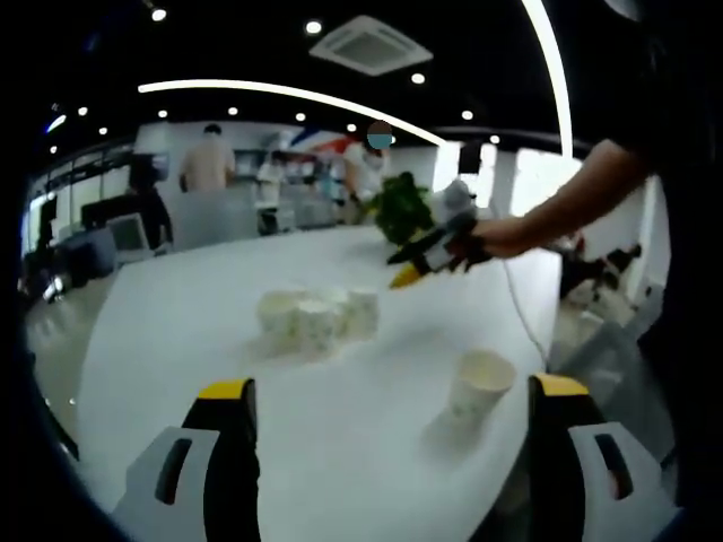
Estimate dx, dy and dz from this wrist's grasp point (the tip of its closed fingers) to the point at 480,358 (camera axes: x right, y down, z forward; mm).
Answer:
(111, 44, 132)

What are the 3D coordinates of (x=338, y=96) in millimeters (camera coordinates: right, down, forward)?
(-859, -3149, 3245)

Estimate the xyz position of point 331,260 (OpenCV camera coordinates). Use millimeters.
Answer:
(-195, -61, 819)

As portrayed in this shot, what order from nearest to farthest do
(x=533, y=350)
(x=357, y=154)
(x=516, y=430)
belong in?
(x=516, y=430)
(x=533, y=350)
(x=357, y=154)

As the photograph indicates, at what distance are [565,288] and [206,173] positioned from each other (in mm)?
4274

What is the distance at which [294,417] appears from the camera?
0.243m

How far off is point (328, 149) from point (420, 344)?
18.862ft

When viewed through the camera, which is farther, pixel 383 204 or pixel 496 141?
pixel 496 141

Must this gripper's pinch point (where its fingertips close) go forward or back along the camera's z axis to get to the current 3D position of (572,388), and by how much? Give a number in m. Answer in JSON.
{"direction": "back", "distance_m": 0.052}

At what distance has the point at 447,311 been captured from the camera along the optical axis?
55.1 centimetres

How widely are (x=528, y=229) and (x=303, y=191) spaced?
291.7 centimetres

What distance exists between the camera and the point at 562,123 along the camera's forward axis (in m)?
2.294

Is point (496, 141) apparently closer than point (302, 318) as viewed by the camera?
No

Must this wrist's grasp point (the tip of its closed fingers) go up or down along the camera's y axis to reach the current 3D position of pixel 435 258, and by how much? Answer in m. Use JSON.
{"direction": "up", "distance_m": 0.081}

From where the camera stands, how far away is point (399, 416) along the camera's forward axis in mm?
268

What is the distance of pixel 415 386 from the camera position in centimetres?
32.1

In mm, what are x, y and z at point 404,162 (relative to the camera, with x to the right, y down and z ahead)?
(455, -3060, 5837)

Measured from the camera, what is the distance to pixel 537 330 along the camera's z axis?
1.602 feet

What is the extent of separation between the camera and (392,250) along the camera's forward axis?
1036 mm

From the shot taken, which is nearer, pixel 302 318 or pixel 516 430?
pixel 516 430

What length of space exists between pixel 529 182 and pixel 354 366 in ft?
17.692

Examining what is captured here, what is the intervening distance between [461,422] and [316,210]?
2.899m

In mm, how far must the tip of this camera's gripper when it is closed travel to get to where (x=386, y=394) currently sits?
209

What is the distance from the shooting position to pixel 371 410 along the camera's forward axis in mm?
273

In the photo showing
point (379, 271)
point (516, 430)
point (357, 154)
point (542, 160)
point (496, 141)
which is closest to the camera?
point (516, 430)

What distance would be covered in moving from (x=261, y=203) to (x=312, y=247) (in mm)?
2473

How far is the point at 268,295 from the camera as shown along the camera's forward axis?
1.181ft
